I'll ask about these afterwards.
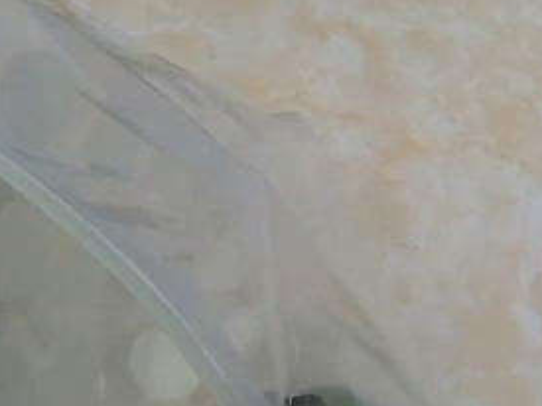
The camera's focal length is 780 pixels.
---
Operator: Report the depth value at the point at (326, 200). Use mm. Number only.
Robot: 395
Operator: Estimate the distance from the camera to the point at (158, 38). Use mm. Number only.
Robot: 425
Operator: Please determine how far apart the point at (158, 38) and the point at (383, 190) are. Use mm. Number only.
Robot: 143
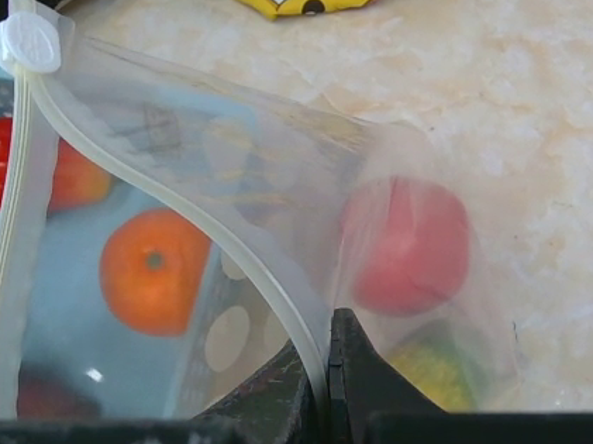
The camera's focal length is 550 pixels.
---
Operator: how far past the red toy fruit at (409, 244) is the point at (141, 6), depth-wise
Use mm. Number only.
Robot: 147
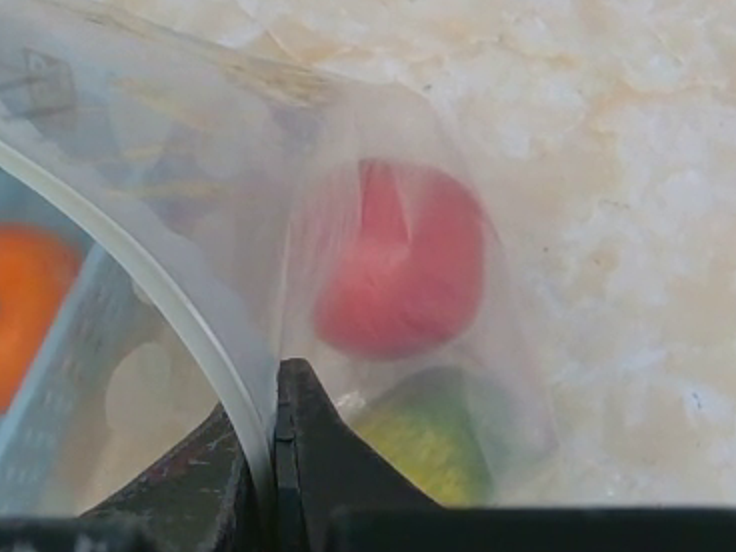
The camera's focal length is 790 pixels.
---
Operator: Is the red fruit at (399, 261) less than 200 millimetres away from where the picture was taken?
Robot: No
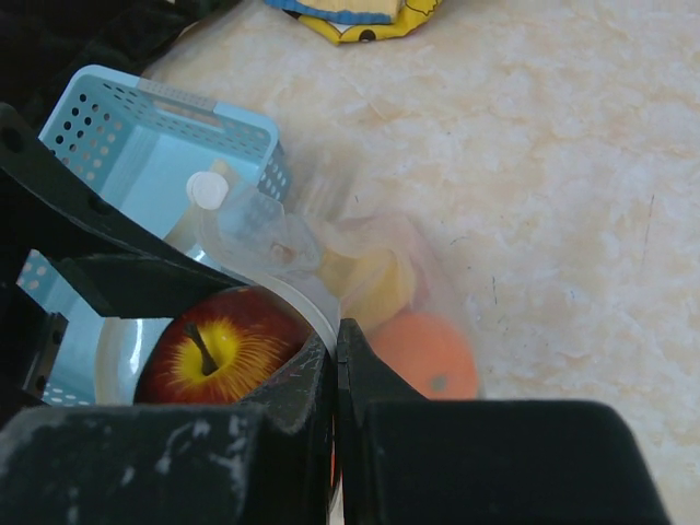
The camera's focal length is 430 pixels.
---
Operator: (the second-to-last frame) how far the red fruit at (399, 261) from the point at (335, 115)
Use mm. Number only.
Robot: 87
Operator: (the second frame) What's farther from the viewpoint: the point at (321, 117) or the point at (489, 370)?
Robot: point at (321, 117)
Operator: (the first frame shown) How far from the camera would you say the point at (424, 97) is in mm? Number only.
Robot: 434
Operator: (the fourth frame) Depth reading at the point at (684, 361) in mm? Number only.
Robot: 349
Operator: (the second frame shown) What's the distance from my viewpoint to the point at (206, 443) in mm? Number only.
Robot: 33
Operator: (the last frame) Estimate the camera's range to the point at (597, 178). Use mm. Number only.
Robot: 390
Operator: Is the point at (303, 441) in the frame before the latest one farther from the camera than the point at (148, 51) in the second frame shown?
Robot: No
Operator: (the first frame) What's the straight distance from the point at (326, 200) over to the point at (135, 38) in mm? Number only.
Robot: 132
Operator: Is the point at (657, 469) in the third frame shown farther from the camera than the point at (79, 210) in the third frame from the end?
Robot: No
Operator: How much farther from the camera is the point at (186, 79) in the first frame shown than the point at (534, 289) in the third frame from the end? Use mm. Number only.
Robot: 69
